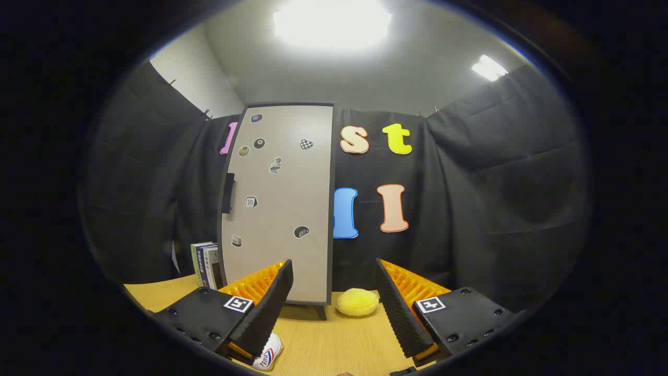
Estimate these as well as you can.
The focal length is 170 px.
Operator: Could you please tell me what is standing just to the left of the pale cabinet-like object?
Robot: Some upright books
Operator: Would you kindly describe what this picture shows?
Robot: A two-jawed gripper reaches over a wooden surface towards a pale cabinet-like object with stickers, with books, a fuzzy yellow object and black cloth with colourful letters around it.
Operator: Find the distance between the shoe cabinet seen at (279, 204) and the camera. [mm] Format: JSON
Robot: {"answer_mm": 508}
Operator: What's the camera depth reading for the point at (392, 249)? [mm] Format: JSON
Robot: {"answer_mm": 963}
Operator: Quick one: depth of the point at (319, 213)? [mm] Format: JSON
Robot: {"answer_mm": 516}
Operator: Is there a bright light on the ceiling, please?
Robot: Yes, there is a bright light on the ceiling.
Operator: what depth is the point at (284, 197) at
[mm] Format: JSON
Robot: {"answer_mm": 514}
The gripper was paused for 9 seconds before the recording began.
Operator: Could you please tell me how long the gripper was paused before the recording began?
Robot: 9 seconds
